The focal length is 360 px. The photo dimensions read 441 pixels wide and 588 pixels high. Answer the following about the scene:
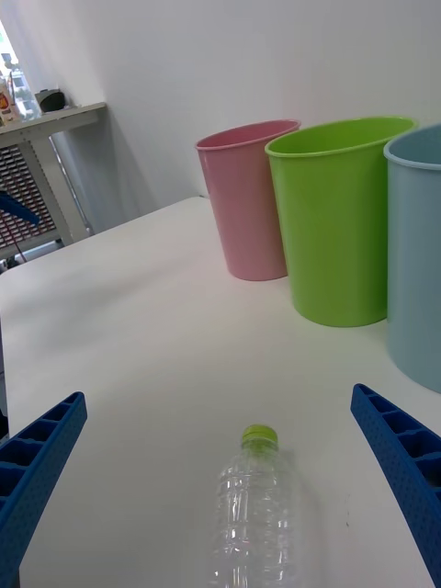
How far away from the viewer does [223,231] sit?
23.48 inches

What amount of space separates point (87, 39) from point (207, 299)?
131.0 centimetres

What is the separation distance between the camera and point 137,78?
3.717 ft

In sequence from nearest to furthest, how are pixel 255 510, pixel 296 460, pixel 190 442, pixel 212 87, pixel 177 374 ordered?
pixel 255 510 → pixel 296 460 → pixel 190 442 → pixel 177 374 → pixel 212 87

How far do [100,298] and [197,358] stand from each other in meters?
0.292

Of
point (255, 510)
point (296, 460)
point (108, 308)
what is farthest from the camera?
point (108, 308)

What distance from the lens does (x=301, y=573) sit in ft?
0.827

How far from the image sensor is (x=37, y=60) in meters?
2.152

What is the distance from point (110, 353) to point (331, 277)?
32.3 centimetres

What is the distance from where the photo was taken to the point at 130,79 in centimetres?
117.6

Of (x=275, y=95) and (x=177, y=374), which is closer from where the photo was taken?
(x=177, y=374)

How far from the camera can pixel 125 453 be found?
1.217 ft

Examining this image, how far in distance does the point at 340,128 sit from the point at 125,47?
3.139 ft

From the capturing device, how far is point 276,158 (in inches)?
15.43

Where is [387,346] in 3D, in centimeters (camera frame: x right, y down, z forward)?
(19.8, 5.8, 41.8)

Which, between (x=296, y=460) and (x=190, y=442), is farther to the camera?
(x=190, y=442)

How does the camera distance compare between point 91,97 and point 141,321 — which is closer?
point 141,321

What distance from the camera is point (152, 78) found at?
1.051 metres

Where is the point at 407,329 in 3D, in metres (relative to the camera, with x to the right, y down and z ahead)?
(0.185, 0.032, 0.348)

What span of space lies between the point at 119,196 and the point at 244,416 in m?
1.807

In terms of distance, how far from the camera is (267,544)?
0.233 meters

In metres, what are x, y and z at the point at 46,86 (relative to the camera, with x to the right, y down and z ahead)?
(-1.075, -1.326, 2.250)

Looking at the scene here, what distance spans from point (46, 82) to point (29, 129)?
0.988m
